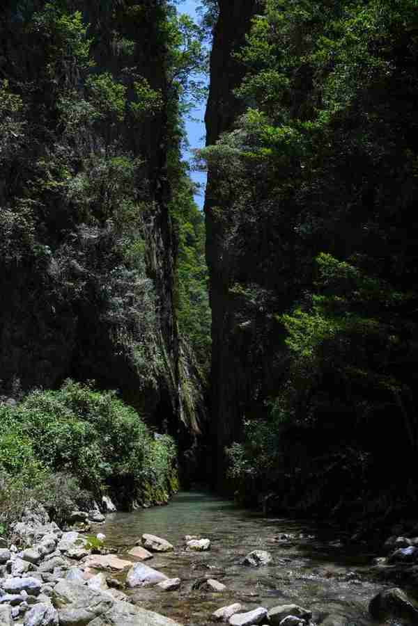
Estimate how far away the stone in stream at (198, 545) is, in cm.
752.3
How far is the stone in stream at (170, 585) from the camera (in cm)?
548.4
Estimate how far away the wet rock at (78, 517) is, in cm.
935.2
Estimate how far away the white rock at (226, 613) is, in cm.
463.7
